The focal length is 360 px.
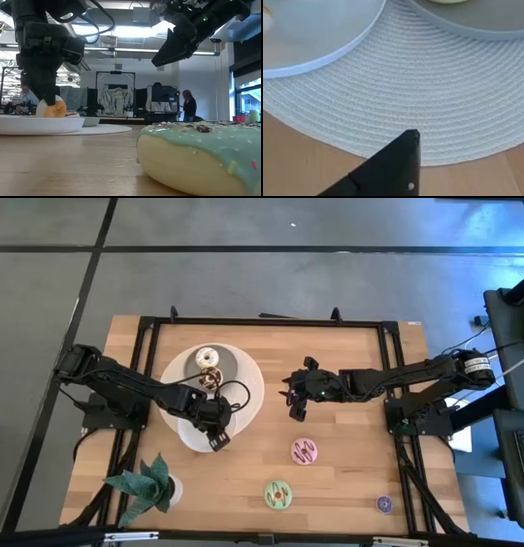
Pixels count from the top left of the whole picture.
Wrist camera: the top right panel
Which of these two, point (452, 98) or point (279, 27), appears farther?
point (279, 27)

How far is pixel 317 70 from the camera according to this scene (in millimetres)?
310

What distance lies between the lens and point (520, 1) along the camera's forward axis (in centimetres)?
34.6

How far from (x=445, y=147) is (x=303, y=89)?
0.121 meters

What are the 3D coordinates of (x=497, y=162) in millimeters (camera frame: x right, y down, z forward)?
(79, 48, 270)

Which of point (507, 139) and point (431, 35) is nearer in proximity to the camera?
point (507, 139)

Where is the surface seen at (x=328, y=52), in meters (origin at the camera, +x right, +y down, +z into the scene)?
(-0.051, -0.037, 0.303)

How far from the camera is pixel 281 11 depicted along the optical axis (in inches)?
13.31

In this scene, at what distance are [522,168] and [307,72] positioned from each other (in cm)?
18.7

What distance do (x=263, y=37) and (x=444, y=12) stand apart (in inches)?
6.19

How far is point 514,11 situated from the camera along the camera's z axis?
33.8 centimetres

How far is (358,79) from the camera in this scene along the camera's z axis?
1.004ft

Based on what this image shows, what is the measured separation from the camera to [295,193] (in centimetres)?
25.9

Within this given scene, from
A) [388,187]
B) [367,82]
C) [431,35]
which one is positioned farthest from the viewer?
[431,35]

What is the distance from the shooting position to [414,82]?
30.5 cm

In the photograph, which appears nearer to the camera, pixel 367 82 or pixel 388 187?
pixel 388 187

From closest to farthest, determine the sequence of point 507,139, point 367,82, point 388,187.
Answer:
point 388,187, point 507,139, point 367,82

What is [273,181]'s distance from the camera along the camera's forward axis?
26.3 cm

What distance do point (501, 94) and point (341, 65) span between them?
13.8cm

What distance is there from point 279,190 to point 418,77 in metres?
0.135

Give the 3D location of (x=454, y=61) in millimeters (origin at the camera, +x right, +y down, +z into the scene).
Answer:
(55, -33, 317)

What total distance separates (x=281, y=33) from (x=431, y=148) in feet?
0.528

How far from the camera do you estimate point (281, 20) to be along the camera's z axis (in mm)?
332
